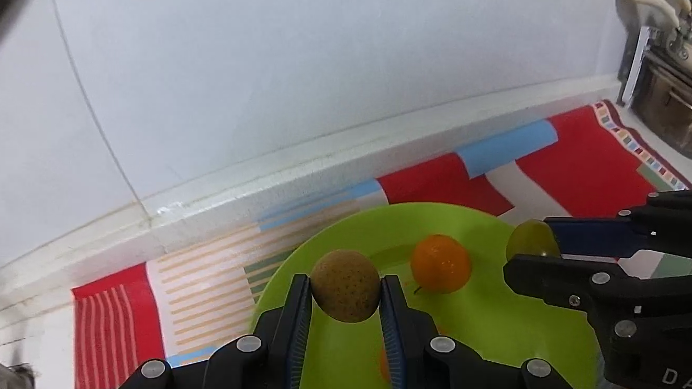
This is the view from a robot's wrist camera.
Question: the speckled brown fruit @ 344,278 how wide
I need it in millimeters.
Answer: 24 millimetres.

